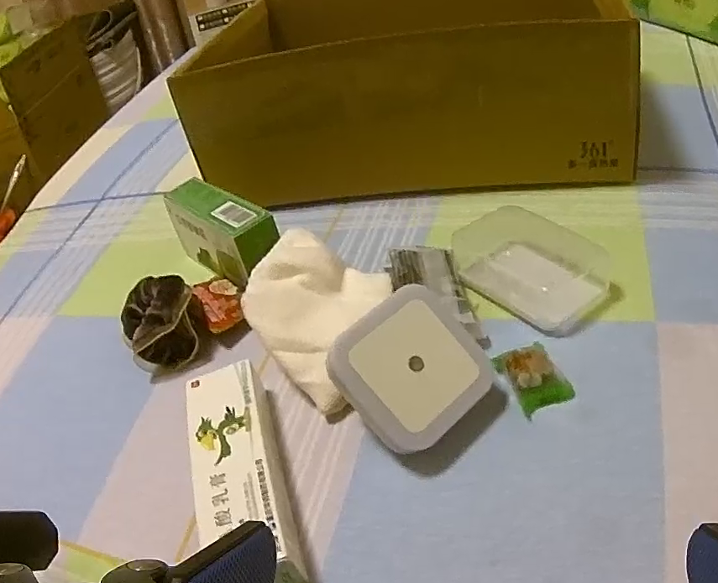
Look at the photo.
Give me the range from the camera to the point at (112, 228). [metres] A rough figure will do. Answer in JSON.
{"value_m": 0.57}
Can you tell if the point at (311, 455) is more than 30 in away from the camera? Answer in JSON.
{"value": false}
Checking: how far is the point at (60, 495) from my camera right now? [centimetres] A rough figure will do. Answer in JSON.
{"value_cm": 33}
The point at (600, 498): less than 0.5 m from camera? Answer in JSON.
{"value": true}
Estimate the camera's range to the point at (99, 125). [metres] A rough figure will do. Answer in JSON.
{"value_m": 1.57}
